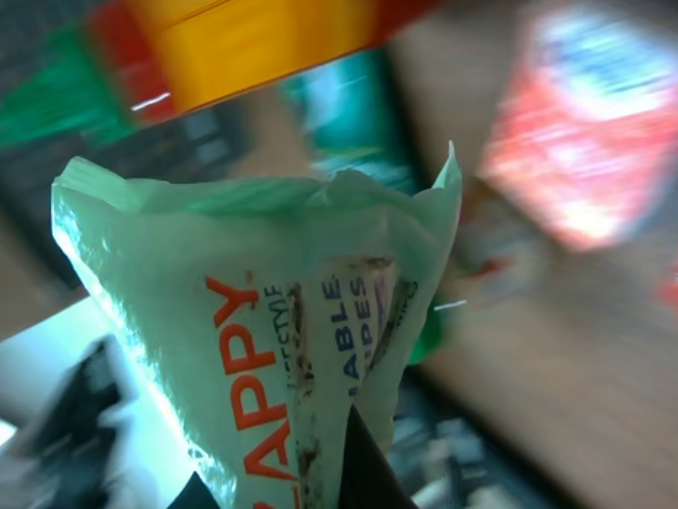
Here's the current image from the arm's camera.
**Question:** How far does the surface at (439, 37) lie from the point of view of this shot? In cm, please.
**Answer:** 22 cm

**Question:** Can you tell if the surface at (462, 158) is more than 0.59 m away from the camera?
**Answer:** no

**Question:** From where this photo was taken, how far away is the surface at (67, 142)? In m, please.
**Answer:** 0.44 m

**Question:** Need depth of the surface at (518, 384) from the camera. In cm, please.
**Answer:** 33 cm

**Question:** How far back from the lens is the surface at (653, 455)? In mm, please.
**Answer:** 246 mm

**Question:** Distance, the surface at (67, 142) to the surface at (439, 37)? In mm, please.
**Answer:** 380 mm

